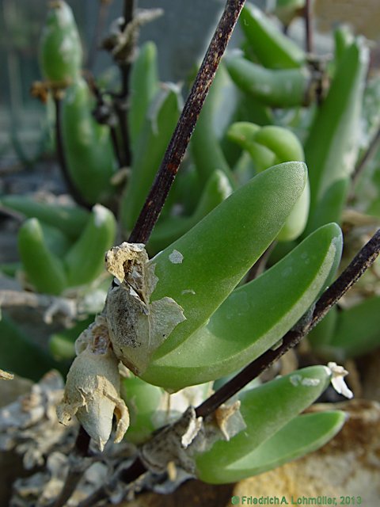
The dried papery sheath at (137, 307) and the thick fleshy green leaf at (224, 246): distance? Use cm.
Looks like 1.2 centimeters.
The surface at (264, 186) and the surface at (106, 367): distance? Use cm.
Looks like 2.8 centimeters.
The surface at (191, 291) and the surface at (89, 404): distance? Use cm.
Looks like 1.8 centimeters.
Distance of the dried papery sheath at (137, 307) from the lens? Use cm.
Looks like 10.1 centimeters.
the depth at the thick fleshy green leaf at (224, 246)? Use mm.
The camera is 98 millimeters from the thick fleshy green leaf at (224, 246).
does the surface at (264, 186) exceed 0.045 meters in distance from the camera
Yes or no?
yes
